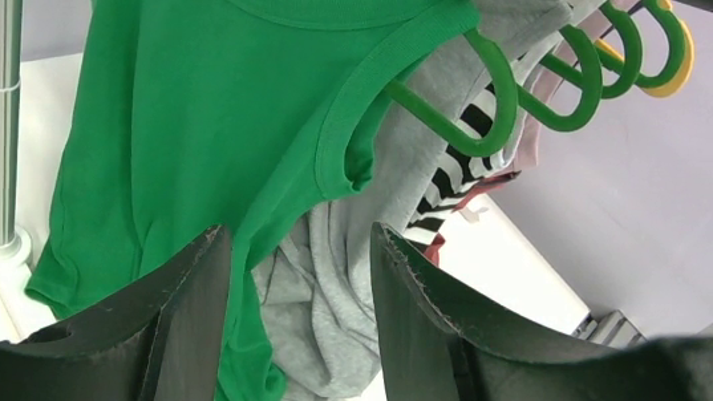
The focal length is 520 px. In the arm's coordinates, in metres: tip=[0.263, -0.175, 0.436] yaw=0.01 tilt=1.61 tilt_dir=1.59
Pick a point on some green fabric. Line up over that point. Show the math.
Green fabric: pixel (230, 104)
Going straight down, the gripper lands: below the image
Error right in the image ≈ -0.002 m
Error up in the image ≈ 0.202 m
Image right, in the arm's axes = (cos(yaw), sin(yaw)) = (cos(0.01), sin(0.01)) = (1.000, 0.010)
Image up, in the arm's axes = (-sin(yaw), cos(yaw)) = (-0.010, 1.000)
Move = error right × image right + error up × image up = -0.002 × (1.000, 0.010) + 0.202 × (-0.010, 1.000) = (-0.004, 0.202) m
New position = tip + move = (0.263, -0.175) + (-0.004, 0.202) = (0.259, 0.027) m
Distance to move = √((-0.004)² + 0.202²) = 0.202 m
Lined up before moving (within 0.02 m)? 0.202 ≥ 0.02, so no
